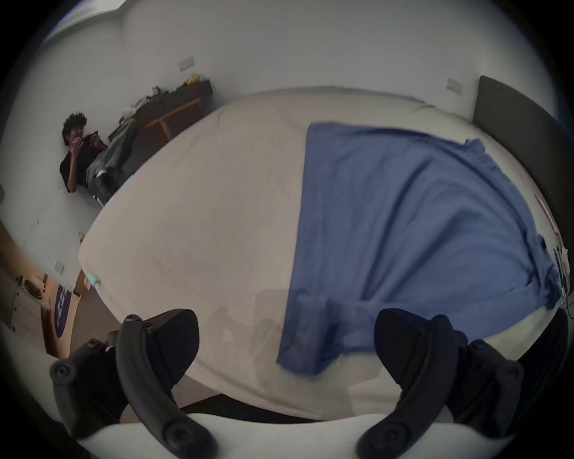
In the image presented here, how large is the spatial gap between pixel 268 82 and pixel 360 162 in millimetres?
1270

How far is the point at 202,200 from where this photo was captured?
0.846 feet

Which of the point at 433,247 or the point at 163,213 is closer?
the point at 433,247

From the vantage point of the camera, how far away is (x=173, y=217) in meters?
0.245

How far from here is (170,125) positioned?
0.763 meters

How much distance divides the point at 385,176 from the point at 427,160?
15.2cm

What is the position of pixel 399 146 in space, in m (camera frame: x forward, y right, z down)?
(0.300, 0.253, -0.190)

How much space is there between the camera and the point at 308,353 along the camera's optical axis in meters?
0.114

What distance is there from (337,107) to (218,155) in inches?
18.68

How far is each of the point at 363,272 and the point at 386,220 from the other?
0.078 m

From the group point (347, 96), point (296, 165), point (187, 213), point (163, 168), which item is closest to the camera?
point (187, 213)

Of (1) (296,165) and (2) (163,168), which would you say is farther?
(2) (163,168)

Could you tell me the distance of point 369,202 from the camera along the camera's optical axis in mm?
208

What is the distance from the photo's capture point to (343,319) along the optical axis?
5.06 inches

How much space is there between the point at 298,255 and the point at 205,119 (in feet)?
2.898

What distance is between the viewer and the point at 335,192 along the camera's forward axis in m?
0.227

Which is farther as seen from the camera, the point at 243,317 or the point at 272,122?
the point at 272,122

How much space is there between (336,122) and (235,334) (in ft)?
1.655

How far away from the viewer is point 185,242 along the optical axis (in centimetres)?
21.0

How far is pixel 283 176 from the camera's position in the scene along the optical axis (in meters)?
0.266

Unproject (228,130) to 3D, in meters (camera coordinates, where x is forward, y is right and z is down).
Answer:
(0.468, -0.189, -0.323)

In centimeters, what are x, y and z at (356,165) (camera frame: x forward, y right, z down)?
(26.4, 11.9, -11.2)

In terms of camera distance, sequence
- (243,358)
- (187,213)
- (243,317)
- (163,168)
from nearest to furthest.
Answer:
1. (243,358)
2. (243,317)
3. (187,213)
4. (163,168)
